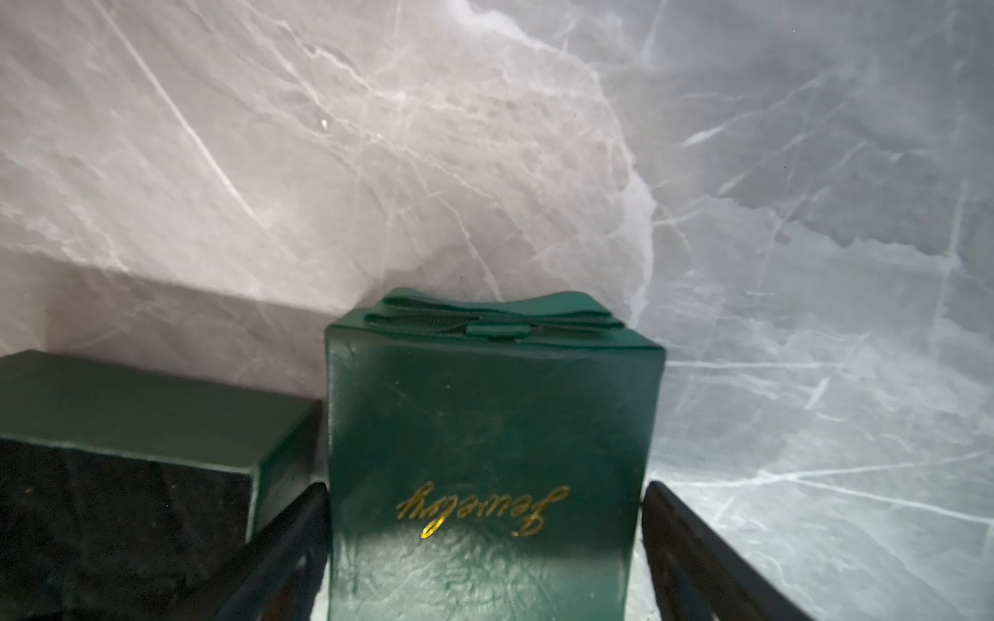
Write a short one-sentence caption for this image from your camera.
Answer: A green jewelry box with a ribbon bow sits between two dark gripper fingers on a marbled grey surface.
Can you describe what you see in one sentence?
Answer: I see a dark green box with upside-down gold "Jewelry" lettering and a green bow between my dark gripper fingers, with an open-looking green box with a black interior to its left, on a grey marble-patterned surface.
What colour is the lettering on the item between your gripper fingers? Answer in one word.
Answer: Gold
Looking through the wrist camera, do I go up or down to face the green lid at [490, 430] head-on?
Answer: Up
